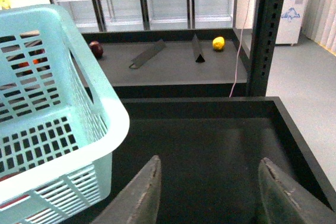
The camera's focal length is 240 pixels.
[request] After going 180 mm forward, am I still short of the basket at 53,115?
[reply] Yes.
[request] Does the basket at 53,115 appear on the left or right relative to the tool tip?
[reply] Left.
